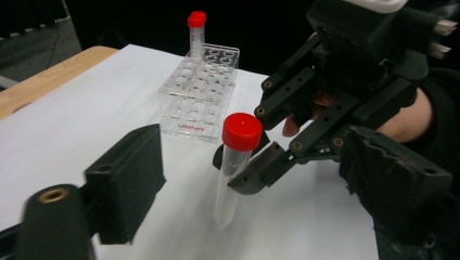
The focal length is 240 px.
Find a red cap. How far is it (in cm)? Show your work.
Position in the image: (242, 132)
Endpoints: (237, 150), (246, 114)
Apparent size = sqrt((246 - 237)**2 + (150 - 114)**2) = 37 px
Real size ~ 2.0 cm
Distance = focal length * real size / apparent size = 240 * 2.0 / 37 = 13.0 cm
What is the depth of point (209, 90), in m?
0.311
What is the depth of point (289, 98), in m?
0.169
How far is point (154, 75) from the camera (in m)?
0.450
